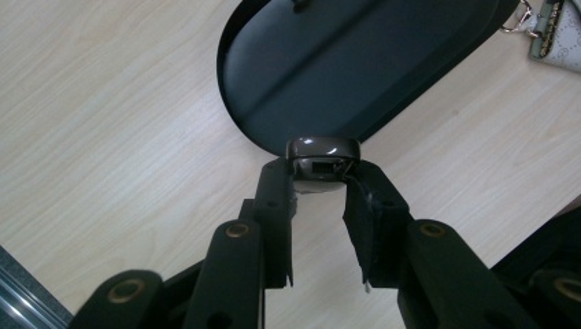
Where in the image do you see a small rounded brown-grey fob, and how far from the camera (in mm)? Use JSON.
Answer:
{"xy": [322, 151], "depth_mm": 100}

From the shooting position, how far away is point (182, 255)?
0.282 metres

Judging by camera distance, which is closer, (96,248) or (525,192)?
(96,248)

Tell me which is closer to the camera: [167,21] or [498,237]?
[167,21]

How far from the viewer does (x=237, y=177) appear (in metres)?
0.278

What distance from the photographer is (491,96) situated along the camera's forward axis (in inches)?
11.27

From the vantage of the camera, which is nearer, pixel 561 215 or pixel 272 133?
pixel 272 133

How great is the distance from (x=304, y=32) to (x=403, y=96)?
0.109 metres

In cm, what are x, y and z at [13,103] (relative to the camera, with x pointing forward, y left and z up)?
(25.8, 24.3, 5.4)

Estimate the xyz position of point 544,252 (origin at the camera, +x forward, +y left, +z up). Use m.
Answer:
(0.335, -0.288, -0.100)

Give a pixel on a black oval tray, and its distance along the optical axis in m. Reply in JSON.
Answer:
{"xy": [356, 62], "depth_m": 0.273}

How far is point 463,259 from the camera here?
2.42 inches

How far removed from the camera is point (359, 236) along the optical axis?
91 millimetres

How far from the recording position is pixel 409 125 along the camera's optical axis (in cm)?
28.4

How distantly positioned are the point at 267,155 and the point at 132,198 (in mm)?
131

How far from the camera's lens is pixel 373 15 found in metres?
0.269

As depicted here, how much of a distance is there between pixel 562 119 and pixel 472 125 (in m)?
0.094

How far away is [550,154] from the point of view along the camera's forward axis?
29.6 centimetres

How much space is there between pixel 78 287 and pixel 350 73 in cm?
32.4
